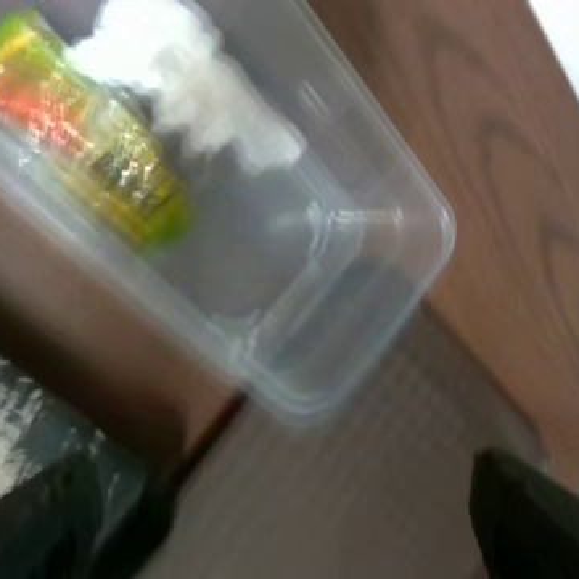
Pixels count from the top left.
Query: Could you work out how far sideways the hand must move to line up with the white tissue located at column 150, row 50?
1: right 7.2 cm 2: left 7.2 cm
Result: 2
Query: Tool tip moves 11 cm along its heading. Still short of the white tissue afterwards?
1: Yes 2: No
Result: 1
